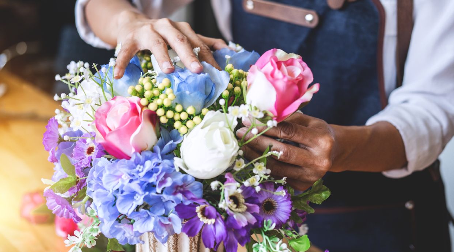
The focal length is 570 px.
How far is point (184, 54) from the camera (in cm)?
93.0
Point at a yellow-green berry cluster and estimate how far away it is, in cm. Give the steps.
Pixel: (165, 103)
Endpoints: (137, 84), (196, 124)
Span in pixels = sqrt((196 - 137)^2 + (124 - 84)^2) = 71 px
Real span: about 10.3 cm
Depth = focal length * real span / span in pixels = 570 * 10.3 / 71 = 82.7 cm
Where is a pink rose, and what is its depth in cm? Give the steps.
Pixel: (279, 84)
Endpoints: (247, 92), (312, 75)
Span in pixels = sqrt((312 - 247)^2 + (92 - 75)^2) = 67 px
Real span: about 9.5 cm
Depth = focal length * real span / span in pixels = 570 * 9.5 / 67 = 80.8 cm
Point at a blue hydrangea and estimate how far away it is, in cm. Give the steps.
Pixel: (141, 193)
Endpoints: (98, 214), (187, 174)
Span in pixels = sqrt((187 - 98)^2 + (214 - 174)^2) = 98 px
Real span: about 13.3 cm
Depth = focal length * real span / span in pixels = 570 * 13.3 / 98 = 77.4 cm
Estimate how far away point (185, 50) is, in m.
0.94
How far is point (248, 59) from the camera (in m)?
0.94
